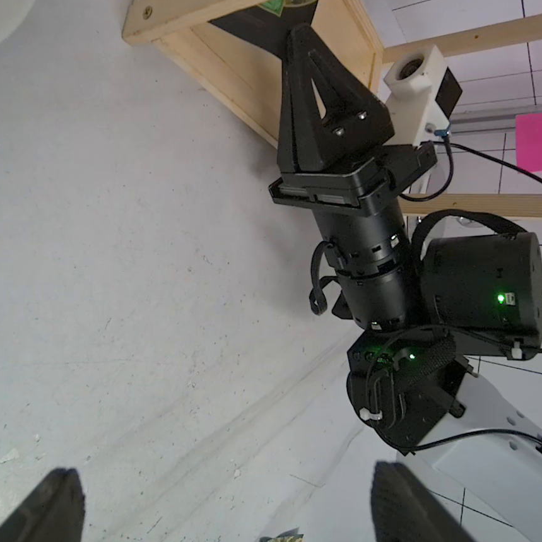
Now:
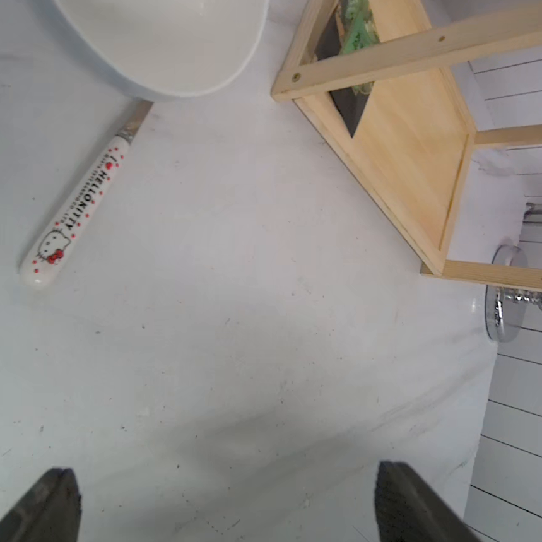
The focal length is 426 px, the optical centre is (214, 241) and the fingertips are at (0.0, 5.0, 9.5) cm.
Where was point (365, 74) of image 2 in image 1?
[224, 3]
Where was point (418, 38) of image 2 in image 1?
out of view
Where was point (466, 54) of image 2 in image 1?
out of view
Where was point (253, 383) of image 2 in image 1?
[155, 378]
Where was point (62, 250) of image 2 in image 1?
out of view
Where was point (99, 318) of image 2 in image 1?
out of view
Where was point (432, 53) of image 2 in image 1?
out of view
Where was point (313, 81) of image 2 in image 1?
[168, 15]
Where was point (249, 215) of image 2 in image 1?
[115, 193]
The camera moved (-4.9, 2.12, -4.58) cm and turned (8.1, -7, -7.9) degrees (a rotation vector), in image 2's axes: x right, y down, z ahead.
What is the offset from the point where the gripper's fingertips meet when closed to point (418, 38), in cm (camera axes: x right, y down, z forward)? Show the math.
In image 1: out of view, so can't triangulate
Depth ≈ 22.8 cm
Right of the camera ≈ 10.9 cm
Down from the camera ≈ -10.2 cm
Offset = (right, down, depth) - fingertips = (10.9, -10.2, 22.8) - (0.0, 5.0, 9.5) = (10.9, -15.2, 13.3) cm
Between the fingers? no
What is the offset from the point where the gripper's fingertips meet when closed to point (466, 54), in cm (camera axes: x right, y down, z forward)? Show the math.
In image 1: out of view, so can't triangulate
Depth ≈ 21.2 cm
Right of the camera ≈ 12.5 cm
Down from the camera ≈ -8.7 cm
Offset = (right, down, depth) - fingertips = (12.5, -8.7, 21.2) - (0.0, 5.0, 9.5) = (12.5, -13.7, 11.7) cm
Between the fingers? no
